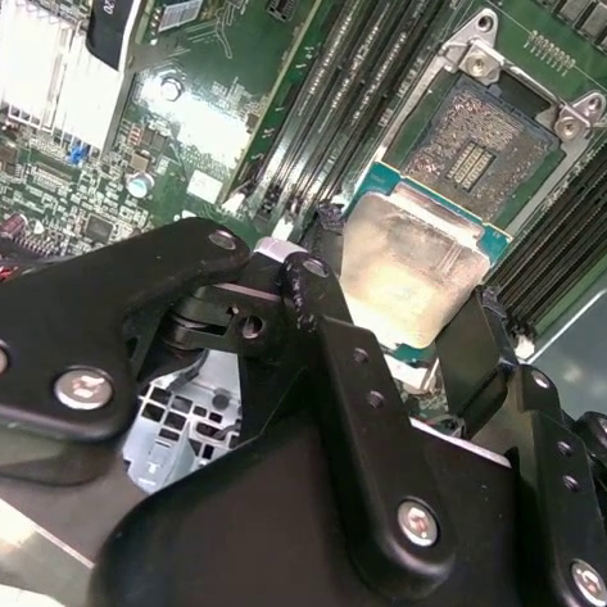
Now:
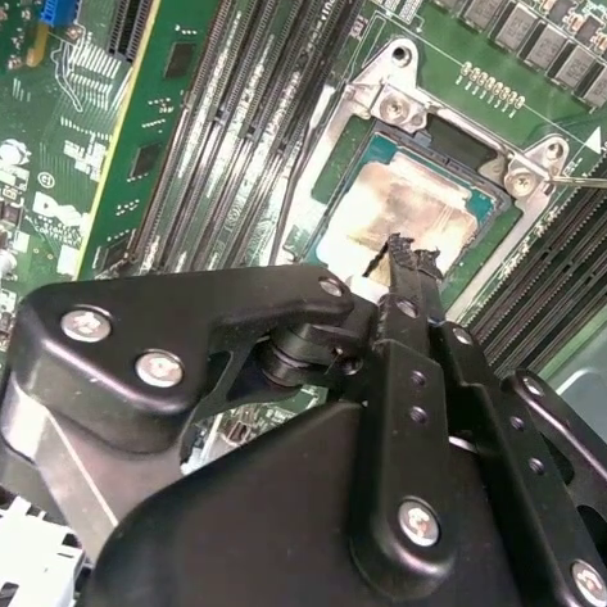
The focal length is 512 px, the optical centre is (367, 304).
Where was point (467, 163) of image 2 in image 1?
[527, 112]
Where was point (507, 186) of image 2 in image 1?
[557, 131]
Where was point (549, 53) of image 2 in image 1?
[599, 24]
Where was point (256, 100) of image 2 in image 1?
[370, 55]
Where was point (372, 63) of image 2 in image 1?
[462, 28]
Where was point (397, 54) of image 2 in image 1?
[482, 22]
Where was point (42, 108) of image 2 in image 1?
[201, 54]
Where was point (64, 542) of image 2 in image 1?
[160, 434]
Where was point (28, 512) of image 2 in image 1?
hidden
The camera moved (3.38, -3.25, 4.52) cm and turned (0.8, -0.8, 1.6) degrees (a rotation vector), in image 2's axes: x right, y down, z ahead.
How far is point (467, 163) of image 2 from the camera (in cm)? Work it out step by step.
In image 1: (527, 112)
Lens distortion: small
With the camera's turn undone = (527, 112) rotated by (-0.8, 0.8, -1.6) degrees = (529, 115)
Parallax in x = 529 − 467 = 62 px
Pixels from centre = 529 − 367 = 162 px
Depth = (focal length × move right − pixels from centre × move ahead) / parallax = (512 × 3.38 − 162 × 4.52) / 62 = (1730.56 − 732.24) / 62 = 998.32 / 62 = 16.1 cm
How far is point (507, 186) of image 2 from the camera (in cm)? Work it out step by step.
In image 1: (557, 131)
Lens distortion: small
With the camera's turn undone = (557, 131) rotated by (-0.8, 0.8, -1.6) degrees = (559, 133)
Parallax in y = 133 − 186 = -53 px
Pixels from centre = 133 − 304 = -171 px
Depth = (focal length × move down − pixels from centre × move ahead) / parallax = (512 × (-3.25) − (-171) × 4.52) / (-53) = (-1664 − (-772.92)) / (-53) = -891.08 / (-53) = 16.8 cm
